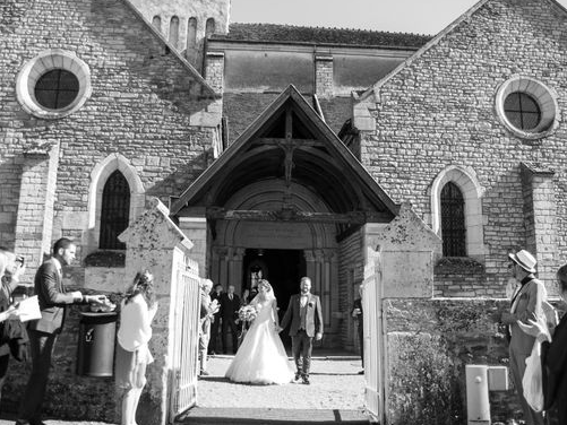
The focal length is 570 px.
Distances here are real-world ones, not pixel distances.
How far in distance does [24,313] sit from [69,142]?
8.47 meters

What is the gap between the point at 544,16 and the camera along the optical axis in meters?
14.0

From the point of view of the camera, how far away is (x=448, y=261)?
499 inches

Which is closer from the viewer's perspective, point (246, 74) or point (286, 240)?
point (286, 240)

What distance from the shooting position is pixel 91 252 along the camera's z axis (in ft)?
41.0

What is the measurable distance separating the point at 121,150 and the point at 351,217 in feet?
18.0

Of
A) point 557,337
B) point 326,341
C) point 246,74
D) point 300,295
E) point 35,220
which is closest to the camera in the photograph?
point 557,337

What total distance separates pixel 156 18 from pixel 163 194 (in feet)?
53.1

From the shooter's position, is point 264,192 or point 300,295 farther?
point 264,192

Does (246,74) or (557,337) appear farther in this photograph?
(246,74)

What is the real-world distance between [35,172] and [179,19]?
1611cm

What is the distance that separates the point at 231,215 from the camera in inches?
410

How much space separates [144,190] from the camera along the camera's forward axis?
12517 millimetres

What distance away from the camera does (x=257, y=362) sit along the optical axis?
915 cm

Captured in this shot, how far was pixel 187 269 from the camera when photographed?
691cm

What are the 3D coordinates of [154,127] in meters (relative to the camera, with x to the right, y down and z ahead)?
(-2.91, -1.93, 12.81)

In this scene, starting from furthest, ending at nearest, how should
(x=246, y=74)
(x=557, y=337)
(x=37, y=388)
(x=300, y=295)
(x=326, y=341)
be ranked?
(x=246, y=74)
(x=326, y=341)
(x=300, y=295)
(x=37, y=388)
(x=557, y=337)

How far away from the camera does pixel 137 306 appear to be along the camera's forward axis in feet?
18.3

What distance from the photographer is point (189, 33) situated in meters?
26.1

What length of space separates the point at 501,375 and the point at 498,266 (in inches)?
280

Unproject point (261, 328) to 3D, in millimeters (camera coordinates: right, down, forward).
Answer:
(-358, 1936, 9567)

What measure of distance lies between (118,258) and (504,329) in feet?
28.6

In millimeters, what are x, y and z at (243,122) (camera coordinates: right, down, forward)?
(-1201, -2733, 17168)
